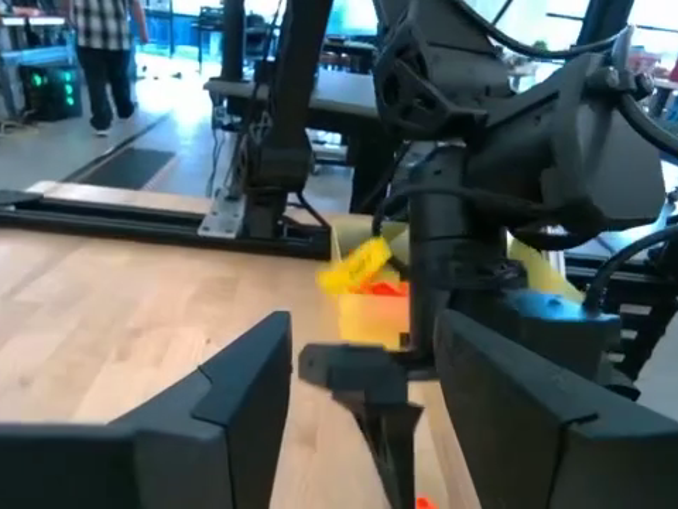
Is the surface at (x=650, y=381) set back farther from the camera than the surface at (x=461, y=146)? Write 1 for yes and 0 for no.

1

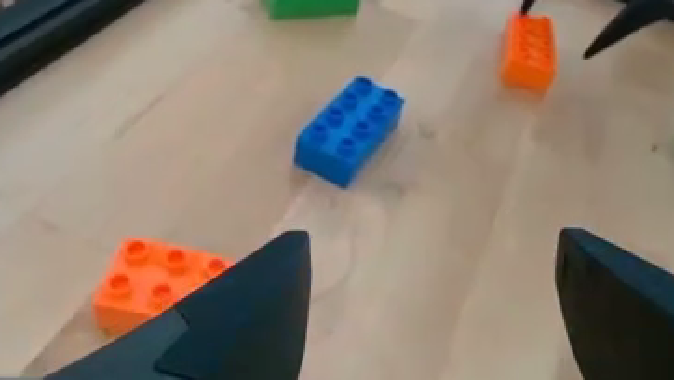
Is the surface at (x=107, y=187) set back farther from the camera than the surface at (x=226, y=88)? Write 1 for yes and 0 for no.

0

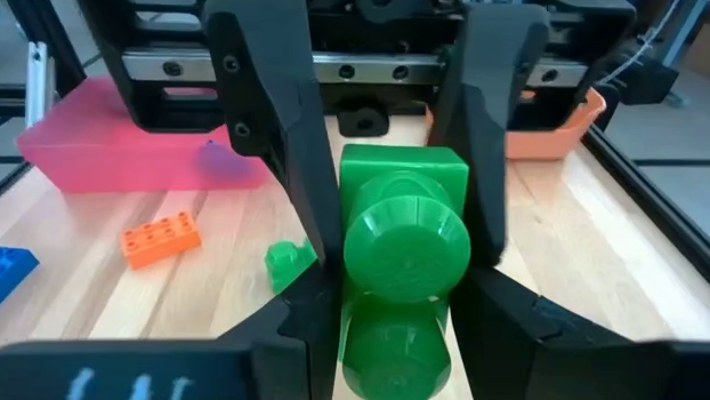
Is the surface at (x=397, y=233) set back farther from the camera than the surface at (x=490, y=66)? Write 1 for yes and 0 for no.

0

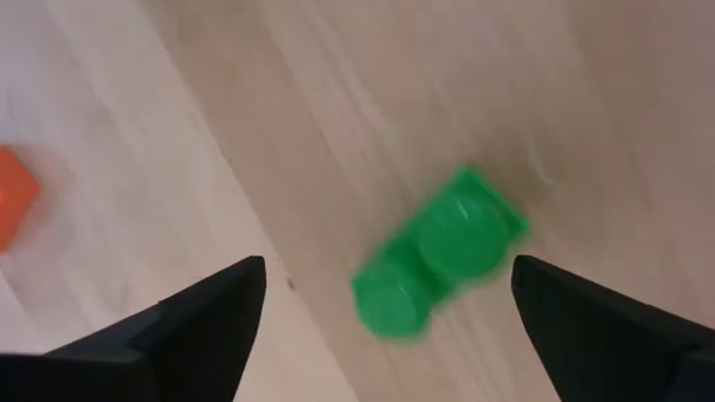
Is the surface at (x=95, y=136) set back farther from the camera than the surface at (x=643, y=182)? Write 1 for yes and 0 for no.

1

